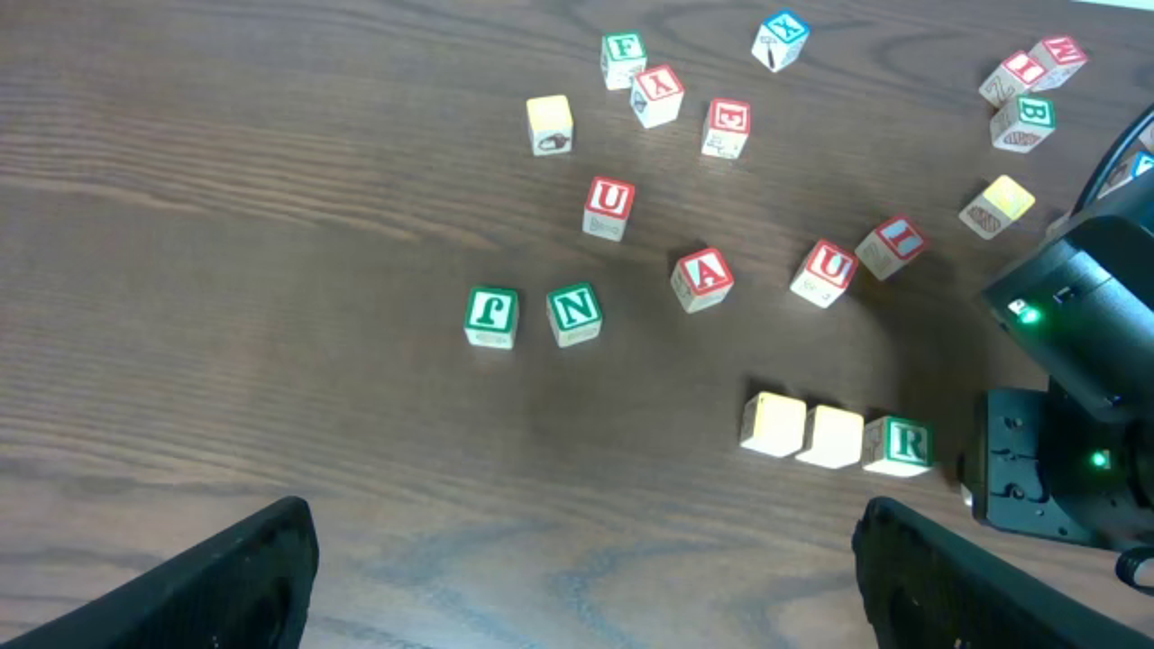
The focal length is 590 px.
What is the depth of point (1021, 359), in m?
0.41
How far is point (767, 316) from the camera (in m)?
0.41
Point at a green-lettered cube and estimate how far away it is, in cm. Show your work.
Position in the image: (494, 305)
Opposite edges: (487, 347), (496, 289)
Span in pixels = sqrt((496 - 487)^2 + (347 - 289)^2) = 59 px
Actual span: about 3.8 cm
Depth = focal length * actual span / span in pixels = 590 * 3.8 / 59 = 38.0 cm
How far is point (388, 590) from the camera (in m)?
0.34
